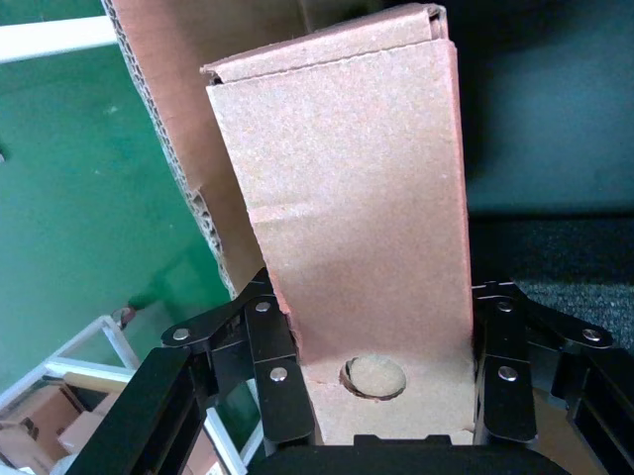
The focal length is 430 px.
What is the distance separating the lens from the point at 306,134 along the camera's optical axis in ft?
0.345

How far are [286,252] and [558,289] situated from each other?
0.234 meters

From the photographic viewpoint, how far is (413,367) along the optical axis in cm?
13.1

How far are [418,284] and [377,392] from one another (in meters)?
0.044

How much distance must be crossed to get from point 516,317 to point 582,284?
0.634 ft

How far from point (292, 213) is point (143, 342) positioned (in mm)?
1894

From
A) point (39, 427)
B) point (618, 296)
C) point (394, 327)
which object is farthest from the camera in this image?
point (39, 427)

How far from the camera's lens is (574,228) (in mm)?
326

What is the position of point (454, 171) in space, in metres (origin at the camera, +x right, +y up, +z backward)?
(0.033, 0.016, -0.102)

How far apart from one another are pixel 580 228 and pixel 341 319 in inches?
11.05

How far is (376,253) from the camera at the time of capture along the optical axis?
11.6 cm

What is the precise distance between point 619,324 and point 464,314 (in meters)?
0.223

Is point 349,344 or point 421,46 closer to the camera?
point 421,46

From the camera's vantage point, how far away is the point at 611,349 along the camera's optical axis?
10.3 centimetres

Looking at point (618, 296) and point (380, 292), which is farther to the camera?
point (618, 296)

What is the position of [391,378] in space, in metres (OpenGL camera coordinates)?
(0.024, -0.045, -0.135)

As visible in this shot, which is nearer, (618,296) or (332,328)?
(332,328)

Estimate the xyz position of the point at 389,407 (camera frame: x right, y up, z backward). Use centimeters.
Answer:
(2.4, -5.6, -14.0)

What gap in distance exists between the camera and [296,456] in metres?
0.073

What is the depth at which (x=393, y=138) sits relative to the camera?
0.332 ft

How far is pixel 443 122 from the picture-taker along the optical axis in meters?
0.097

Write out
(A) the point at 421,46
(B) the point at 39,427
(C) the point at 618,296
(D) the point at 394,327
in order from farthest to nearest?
(B) the point at 39,427
(C) the point at 618,296
(D) the point at 394,327
(A) the point at 421,46

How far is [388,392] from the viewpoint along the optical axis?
0.138 meters
